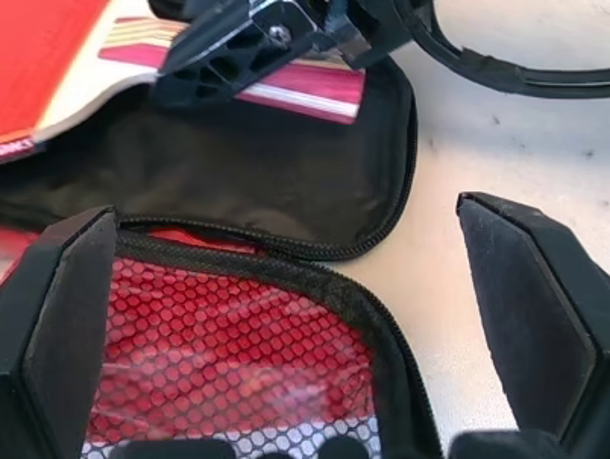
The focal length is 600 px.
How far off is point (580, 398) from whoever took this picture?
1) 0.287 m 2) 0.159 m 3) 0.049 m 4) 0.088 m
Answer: 4)
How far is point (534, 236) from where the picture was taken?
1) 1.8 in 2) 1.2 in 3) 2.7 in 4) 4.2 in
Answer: 4)
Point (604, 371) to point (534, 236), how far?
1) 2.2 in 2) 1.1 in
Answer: 2)
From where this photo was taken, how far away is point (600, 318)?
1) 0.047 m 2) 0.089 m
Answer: 2)
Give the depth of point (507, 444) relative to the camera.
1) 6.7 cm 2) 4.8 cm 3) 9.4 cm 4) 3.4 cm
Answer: 1)
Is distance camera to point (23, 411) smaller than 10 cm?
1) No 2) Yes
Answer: 2)
